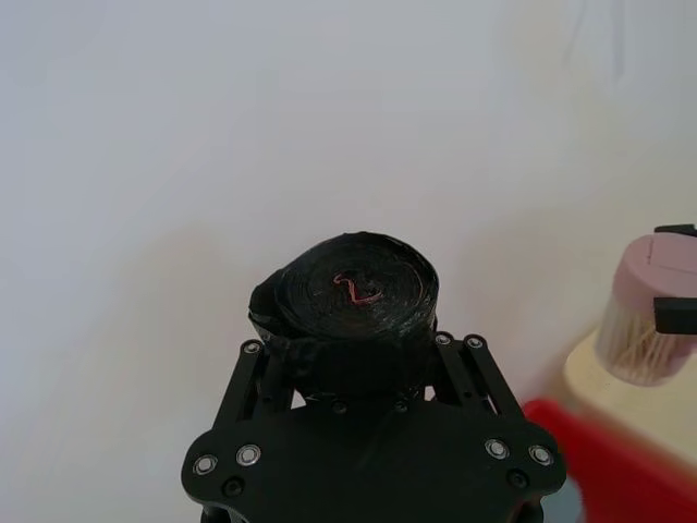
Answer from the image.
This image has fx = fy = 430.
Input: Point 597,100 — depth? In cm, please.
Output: About 41.2cm.
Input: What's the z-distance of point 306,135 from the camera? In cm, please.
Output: About 28.7cm.
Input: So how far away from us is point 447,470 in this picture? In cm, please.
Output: About 10.2cm.
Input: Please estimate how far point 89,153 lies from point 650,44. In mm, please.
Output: About 515mm.
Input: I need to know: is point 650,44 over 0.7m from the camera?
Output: Nope.
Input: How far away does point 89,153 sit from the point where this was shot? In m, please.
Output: About 0.230m.
